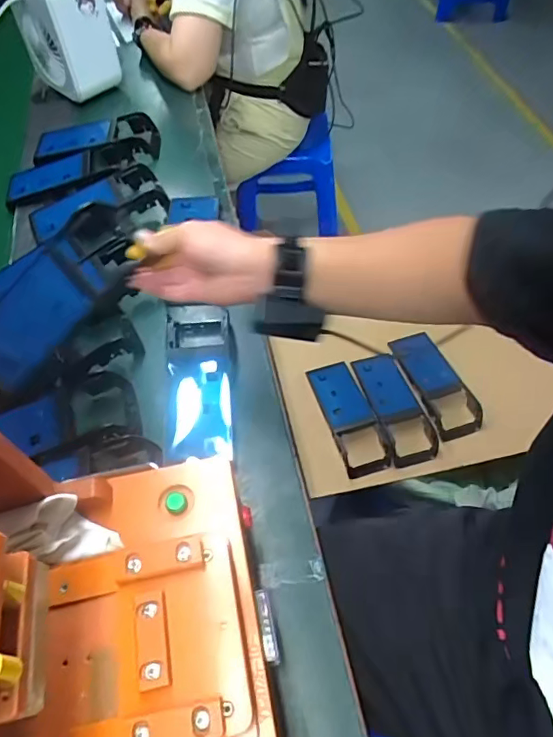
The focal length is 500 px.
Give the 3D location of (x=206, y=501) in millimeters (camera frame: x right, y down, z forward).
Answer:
(-58, 110, 413)

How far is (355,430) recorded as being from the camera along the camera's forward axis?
0.838m

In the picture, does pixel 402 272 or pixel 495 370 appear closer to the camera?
pixel 402 272

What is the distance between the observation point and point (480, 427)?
859 millimetres

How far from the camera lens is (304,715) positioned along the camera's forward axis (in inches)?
16.35

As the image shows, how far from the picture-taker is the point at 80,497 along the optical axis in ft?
1.266

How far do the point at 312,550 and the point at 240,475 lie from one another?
0.362ft

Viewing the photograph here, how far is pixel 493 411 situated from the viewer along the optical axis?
85.5 centimetres

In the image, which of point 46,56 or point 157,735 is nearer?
point 157,735

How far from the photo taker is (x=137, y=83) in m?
1.153

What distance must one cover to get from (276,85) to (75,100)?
20.07 inches

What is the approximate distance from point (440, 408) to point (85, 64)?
100.2 cm

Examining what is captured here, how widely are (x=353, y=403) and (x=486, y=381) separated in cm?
22.7

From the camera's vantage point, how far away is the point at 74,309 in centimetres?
47.9

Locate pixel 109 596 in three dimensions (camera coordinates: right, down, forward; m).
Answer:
(-0.113, 0.154, 0.337)

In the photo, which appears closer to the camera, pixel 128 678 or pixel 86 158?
pixel 128 678

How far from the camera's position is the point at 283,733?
1.333ft

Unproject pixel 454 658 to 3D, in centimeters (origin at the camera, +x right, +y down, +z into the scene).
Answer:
(16.7, 27.1, 46.7)

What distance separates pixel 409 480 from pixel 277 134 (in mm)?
1034

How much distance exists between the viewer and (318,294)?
0.481 m

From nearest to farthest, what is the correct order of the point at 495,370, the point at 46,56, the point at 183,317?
the point at 183,317 → the point at 495,370 → the point at 46,56

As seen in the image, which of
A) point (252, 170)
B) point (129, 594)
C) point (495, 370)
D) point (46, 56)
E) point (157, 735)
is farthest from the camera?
point (252, 170)

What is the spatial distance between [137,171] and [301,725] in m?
0.793
